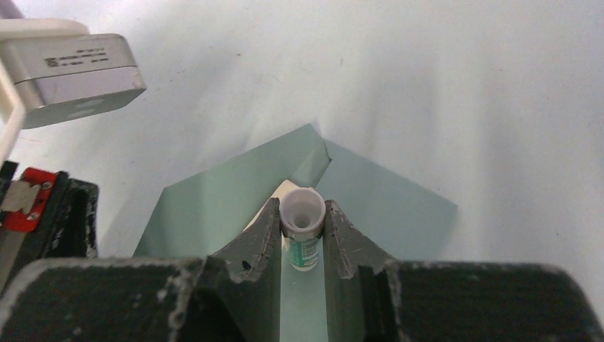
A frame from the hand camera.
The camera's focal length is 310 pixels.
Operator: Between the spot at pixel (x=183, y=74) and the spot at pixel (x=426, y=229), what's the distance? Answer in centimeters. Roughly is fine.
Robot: 26 centimeters
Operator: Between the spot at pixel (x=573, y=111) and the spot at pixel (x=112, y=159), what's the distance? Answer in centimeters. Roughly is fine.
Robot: 39 centimeters
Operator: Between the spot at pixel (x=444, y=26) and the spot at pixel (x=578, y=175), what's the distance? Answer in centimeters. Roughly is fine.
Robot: 20 centimeters
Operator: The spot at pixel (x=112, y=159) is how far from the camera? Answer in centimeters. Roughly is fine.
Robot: 24 centimeters
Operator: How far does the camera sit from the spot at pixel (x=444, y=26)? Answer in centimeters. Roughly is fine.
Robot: 33 centimeters
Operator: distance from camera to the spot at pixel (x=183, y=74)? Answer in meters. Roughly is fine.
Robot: 0.30 meters
